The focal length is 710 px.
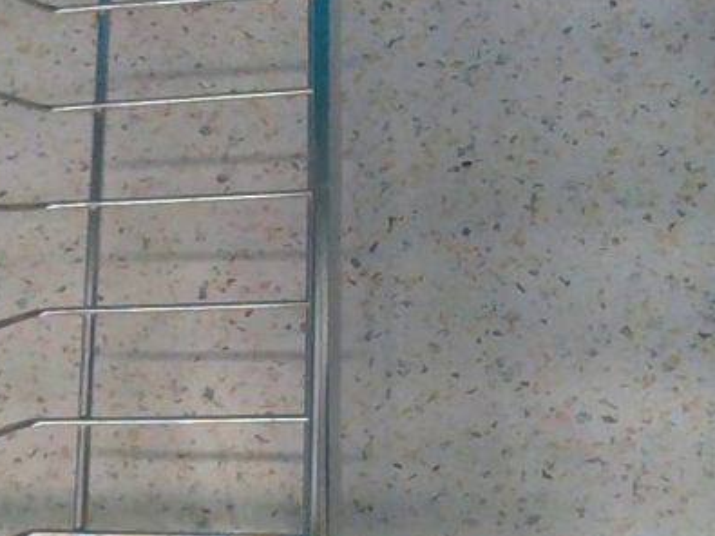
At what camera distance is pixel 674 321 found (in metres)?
0.199

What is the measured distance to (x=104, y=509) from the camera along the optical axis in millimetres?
205

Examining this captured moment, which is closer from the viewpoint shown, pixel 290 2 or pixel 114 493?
pixel 114 493

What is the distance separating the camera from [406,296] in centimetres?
20.9

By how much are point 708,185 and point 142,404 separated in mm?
175

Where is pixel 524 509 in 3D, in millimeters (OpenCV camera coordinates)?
(45, 66, 192)

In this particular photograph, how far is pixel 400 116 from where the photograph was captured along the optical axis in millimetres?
222

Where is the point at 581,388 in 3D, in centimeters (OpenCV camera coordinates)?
(6.1, 3.3, 19.8)

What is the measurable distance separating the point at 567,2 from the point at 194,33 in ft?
0.382

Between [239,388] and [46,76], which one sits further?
[46,76]

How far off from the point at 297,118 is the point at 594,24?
0.091 metres

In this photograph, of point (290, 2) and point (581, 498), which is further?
point (290, 2)

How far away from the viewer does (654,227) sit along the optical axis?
20.5cm

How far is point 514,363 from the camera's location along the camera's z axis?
0.201 m

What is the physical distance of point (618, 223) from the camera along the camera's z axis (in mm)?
207

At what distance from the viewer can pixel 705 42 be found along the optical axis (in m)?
0.215

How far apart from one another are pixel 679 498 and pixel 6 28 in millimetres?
261

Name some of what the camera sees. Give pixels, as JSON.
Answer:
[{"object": "rack", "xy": [319, 169]}]
